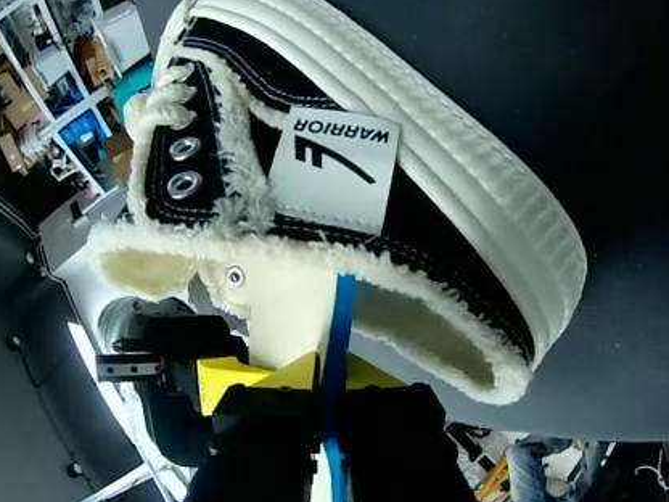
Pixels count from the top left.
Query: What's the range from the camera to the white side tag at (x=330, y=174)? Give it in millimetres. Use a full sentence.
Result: Along the camera's viewing axis, the white side tag at (x=330, y=174) is 94 mm out.
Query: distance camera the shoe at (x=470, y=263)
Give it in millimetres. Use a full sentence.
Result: Measured from the camera, the shoe at (x=470, y=263) is 85 mm away.
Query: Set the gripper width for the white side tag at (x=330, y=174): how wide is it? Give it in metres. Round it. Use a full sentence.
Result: The white side tag at (x=330, y=174) is approximately 0.03 m in width.
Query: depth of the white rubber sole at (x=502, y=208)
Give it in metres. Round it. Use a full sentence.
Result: The white rubber sole at (x=502, y=208) is at a depth of 0.09 m.
